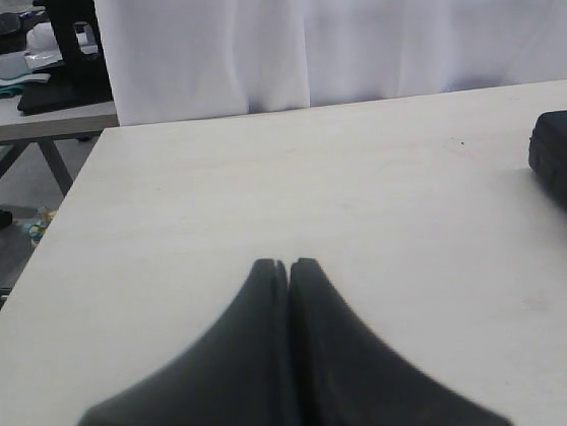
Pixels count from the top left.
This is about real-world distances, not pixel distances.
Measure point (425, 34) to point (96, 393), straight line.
Estimated: 56.2cm.
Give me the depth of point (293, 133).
Close to 62.2cm.
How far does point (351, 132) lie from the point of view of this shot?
Its depth is about 61.0cm.
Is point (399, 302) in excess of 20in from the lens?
Nope
